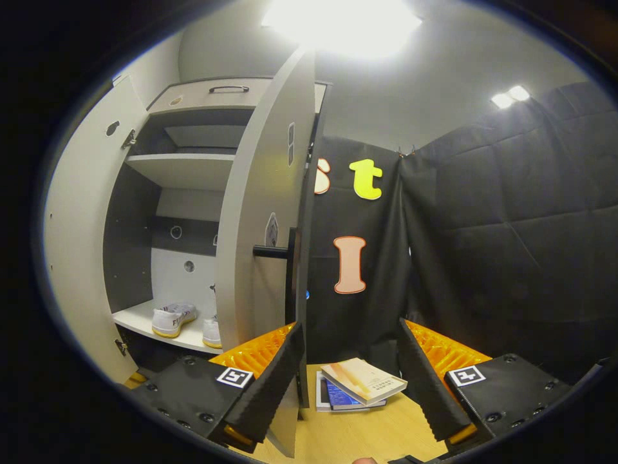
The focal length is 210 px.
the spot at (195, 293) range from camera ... 58.1 centimetres.
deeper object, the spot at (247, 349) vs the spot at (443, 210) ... The spot at (443, 210).
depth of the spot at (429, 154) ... 89.3 centimetres.
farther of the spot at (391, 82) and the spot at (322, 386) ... The spot at (391, 82).
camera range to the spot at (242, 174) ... 14.7 centimetres.
